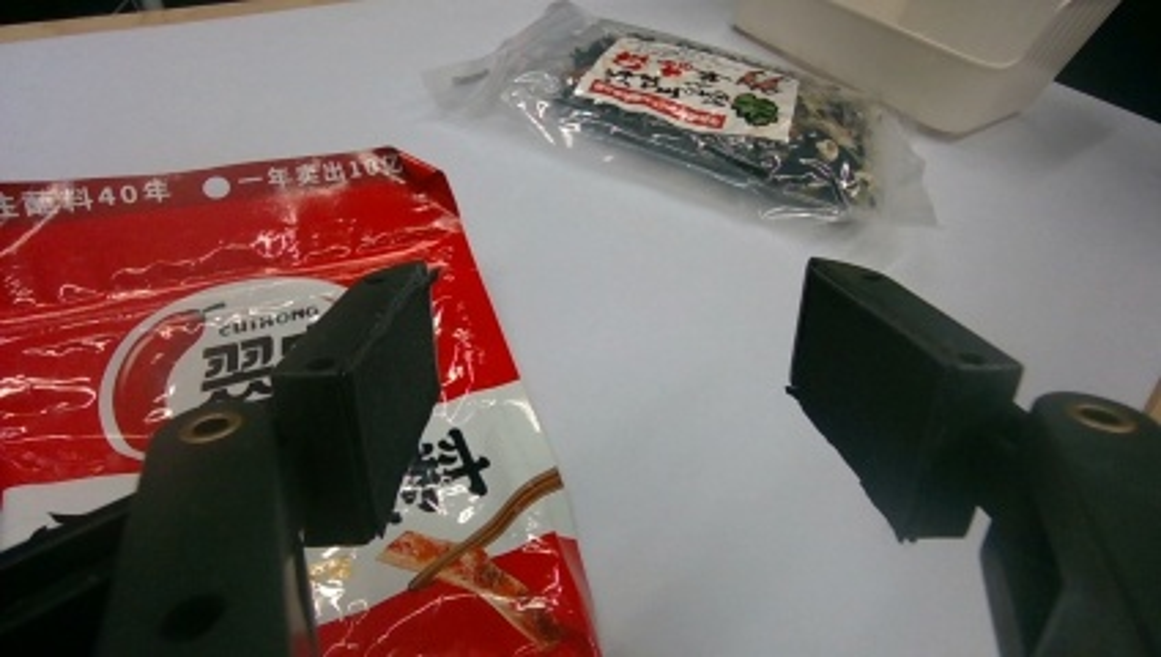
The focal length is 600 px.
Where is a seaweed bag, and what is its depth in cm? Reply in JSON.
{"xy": [770, 132], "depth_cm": 31.7}
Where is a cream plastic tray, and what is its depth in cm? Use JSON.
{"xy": [957, 61], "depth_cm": 36.7}
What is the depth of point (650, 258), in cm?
27.1
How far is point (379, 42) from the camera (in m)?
0.387
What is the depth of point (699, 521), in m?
0.185
